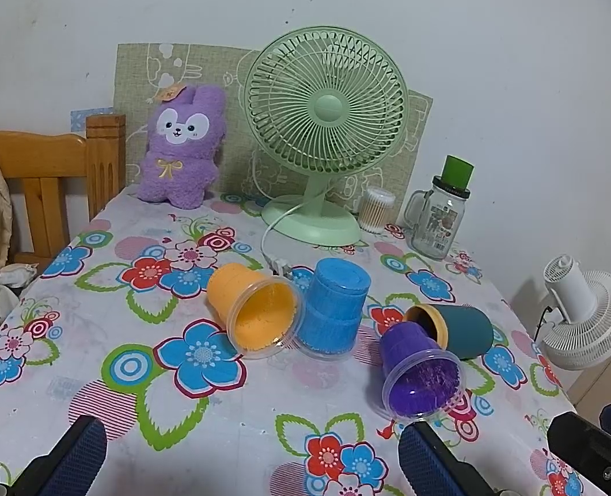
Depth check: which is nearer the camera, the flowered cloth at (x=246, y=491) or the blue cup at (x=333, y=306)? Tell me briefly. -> The nearer one is the flowered cloth.
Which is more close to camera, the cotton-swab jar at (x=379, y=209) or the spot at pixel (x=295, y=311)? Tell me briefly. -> the spot at pixel (x=295, y=311)
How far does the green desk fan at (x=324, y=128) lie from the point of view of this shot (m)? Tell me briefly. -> The depth is 0.444 metres.
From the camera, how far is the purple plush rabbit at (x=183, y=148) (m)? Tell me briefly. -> 0.542 metres from the camera.
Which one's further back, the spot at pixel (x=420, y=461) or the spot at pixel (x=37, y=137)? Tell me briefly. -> The spot at pixel (x=37, y=137) is further away.
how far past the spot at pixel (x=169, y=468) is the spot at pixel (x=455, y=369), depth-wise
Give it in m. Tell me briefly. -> 0.081 metres more distance.
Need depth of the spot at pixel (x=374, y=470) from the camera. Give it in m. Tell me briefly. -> 0.233 metres or so.
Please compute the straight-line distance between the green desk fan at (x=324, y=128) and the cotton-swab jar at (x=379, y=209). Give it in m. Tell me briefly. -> Close to 0.249 metres.
